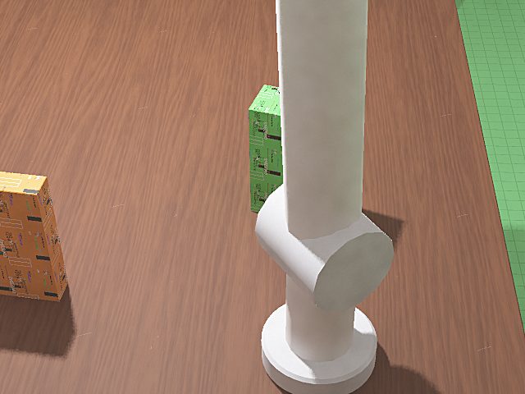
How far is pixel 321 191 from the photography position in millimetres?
909

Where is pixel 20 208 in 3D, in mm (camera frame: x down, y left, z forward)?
(14, 281, 1102)

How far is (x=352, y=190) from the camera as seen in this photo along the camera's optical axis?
0.92 meters

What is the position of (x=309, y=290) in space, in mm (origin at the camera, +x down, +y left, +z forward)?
(95, -48, 959)

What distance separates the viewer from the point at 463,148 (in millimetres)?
1433

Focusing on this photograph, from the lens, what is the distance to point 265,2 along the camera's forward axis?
178.6 centimetres

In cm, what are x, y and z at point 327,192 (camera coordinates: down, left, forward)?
(-0.4, -6.3, 90.9)

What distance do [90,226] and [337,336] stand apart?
0.42m

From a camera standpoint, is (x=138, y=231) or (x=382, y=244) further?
(x=138, y=231)

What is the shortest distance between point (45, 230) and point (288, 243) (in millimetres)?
321

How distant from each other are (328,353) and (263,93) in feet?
1.20

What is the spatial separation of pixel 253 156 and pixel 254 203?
82 mm

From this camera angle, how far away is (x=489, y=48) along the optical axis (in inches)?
135.90

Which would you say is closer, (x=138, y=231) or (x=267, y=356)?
(x=267, y=356)

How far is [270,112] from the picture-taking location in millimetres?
1211

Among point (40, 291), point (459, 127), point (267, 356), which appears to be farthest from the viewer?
point (459, 127)

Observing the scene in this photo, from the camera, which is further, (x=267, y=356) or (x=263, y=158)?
(x=263, y=158)

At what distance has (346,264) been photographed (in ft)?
3.13

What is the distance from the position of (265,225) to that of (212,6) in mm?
872

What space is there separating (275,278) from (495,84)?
224.7cm

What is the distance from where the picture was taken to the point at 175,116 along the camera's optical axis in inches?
59.20

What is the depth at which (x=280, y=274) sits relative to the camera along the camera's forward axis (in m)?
1.23

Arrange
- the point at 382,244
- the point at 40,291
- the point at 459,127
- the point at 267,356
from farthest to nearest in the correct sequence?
the point at 459,127 → the point at 40,291 → the point at 267,356 → the point at 382,244
